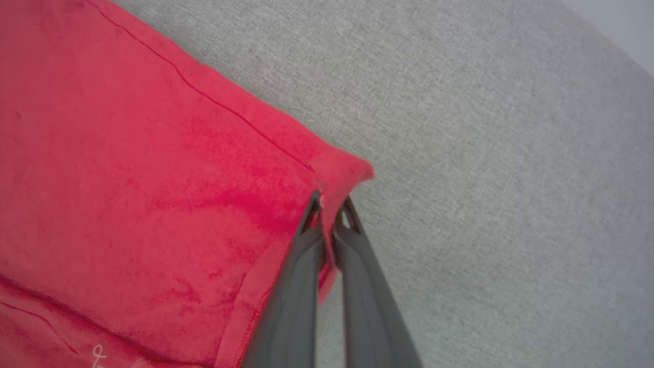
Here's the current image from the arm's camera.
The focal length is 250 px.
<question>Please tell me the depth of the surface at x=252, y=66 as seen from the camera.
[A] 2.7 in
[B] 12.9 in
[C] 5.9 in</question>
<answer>[C]</answer>
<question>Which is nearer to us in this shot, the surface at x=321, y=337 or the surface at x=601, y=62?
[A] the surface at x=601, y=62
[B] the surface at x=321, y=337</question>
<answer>[B]</answer>
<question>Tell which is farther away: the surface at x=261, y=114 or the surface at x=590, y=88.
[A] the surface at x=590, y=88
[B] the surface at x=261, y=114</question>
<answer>[A]</answer>
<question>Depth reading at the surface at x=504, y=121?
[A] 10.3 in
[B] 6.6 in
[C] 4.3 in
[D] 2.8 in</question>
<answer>[B]</answer>
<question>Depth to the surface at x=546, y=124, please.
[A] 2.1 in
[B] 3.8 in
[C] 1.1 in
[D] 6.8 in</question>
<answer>[D]</answer>
